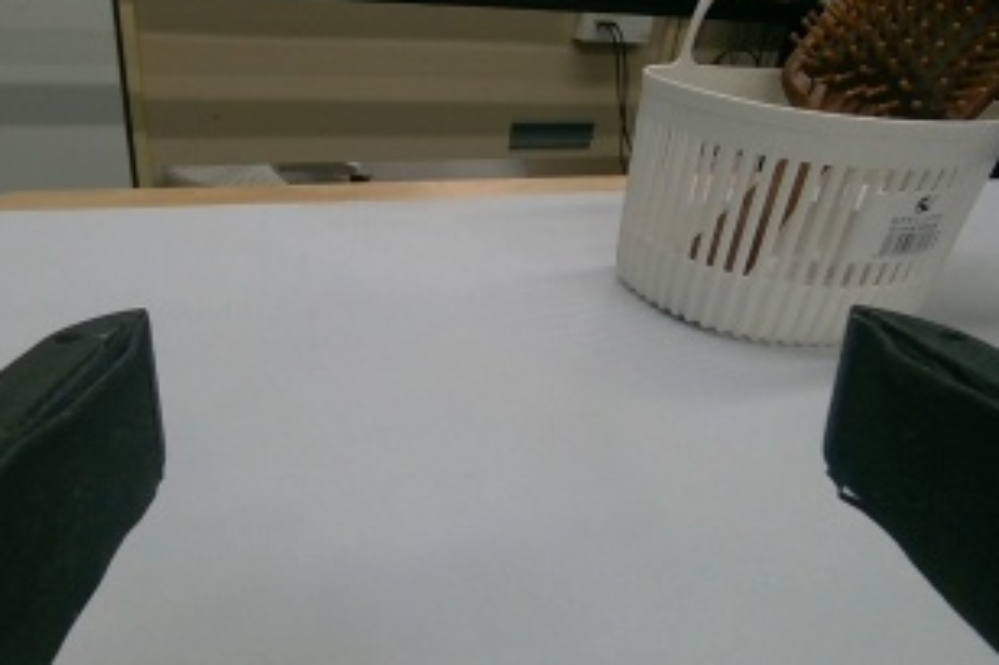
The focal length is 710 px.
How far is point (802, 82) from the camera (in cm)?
32.5
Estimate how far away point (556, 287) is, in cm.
34.6
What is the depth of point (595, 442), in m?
0.238
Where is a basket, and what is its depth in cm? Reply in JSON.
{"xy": [767, 228], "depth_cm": 28.2}
